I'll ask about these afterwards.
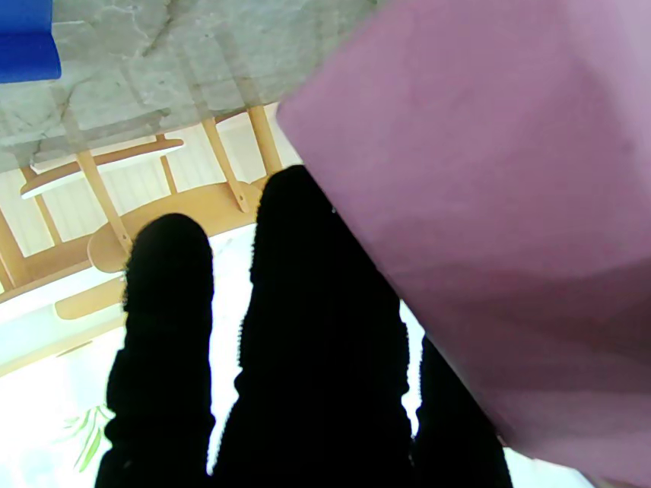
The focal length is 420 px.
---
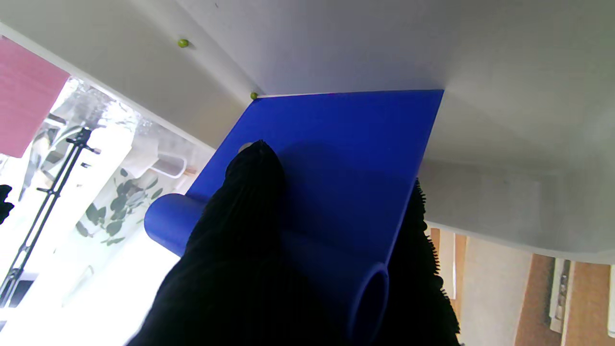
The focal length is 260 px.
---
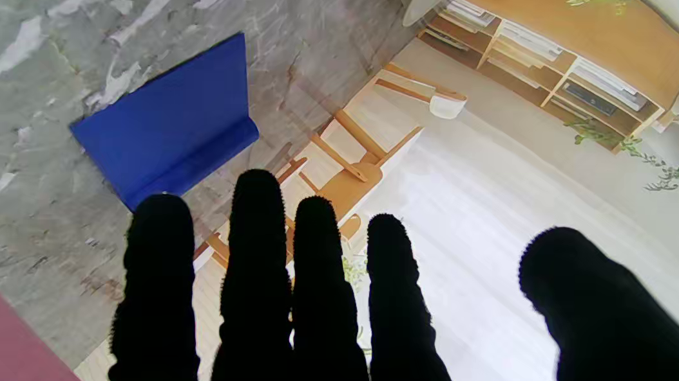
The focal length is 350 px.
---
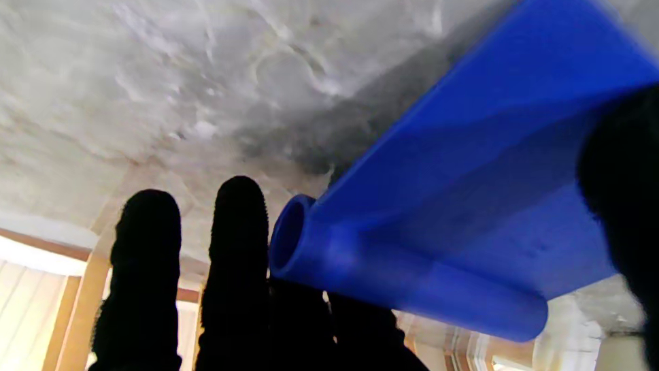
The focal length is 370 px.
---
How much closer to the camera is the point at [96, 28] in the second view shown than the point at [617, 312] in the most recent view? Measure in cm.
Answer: 12.3 cm.
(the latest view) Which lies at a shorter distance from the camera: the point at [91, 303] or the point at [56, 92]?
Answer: The point at [56, 92].
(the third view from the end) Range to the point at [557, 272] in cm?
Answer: 26.3 cm.
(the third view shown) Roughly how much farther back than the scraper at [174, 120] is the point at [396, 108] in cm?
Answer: 33.0 cm.
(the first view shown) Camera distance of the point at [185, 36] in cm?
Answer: 27.3 cm.
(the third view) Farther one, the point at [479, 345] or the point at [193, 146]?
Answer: The point at [479, 345].
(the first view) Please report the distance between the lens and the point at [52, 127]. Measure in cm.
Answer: 34.9 cm.
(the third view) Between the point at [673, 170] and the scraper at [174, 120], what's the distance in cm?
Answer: 60.5 cm.
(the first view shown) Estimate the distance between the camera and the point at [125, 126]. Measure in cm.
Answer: 40.5 cm.
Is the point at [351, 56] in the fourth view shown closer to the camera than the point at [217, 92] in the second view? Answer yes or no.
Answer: Yes.
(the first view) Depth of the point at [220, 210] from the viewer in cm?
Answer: 44.4 cm.
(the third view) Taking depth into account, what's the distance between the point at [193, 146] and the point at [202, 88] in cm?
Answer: 4.9 cm.
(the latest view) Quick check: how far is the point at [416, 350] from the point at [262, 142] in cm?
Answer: 48.4 cm.
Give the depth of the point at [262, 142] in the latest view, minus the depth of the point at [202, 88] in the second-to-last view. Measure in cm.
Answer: -11.0 cm.
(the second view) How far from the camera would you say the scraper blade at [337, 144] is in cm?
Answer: 11.3 cm.
